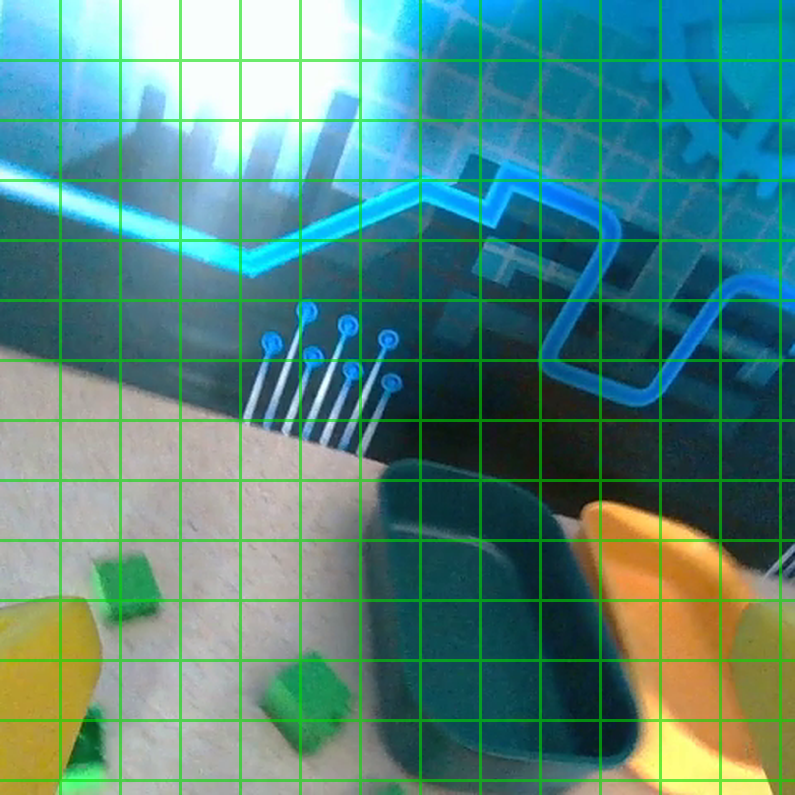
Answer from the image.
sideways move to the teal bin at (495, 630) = right: 2.5 inches
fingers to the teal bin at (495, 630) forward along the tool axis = 11.5 inches
